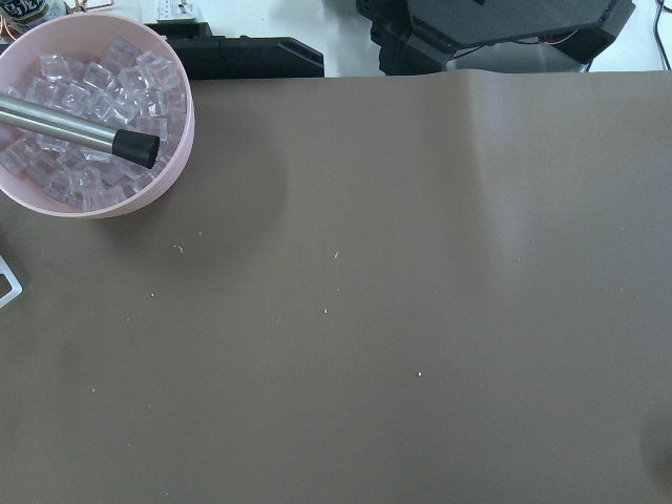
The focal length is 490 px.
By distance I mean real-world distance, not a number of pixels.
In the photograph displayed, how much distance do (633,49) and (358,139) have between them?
426 millimetres

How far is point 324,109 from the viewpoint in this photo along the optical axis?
21.34 inches

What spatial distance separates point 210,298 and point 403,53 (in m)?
0.357

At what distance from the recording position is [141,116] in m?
0.475

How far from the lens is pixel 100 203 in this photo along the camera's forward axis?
0.469 m

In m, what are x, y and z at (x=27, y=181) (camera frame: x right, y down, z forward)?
(-0.293, -0.070, 0.462)

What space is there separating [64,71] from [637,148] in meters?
0.599

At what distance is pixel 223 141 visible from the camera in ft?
1.760

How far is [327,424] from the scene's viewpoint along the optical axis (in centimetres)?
48.3

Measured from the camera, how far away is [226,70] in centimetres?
54.2

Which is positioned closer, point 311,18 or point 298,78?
point 298,78

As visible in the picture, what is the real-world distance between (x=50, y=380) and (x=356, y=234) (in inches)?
13.57

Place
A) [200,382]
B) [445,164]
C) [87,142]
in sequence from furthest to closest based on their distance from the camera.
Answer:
[445,164], [200,382], [87,142]

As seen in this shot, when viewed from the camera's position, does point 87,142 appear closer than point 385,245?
Yes

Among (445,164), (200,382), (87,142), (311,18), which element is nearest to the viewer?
(87,142)

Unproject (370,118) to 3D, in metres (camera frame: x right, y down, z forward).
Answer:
(0.037, -0.151, 0.540)

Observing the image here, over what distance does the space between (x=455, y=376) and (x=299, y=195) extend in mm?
247

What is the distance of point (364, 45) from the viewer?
66.3 cm

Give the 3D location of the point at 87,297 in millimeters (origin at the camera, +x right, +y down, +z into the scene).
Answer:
(-258, 44, 507)

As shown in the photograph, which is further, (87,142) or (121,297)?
(121,297)

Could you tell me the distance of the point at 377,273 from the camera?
51.0 cm

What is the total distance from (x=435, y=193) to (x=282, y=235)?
0.169 m

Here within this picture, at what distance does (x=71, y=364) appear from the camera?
0.495 m
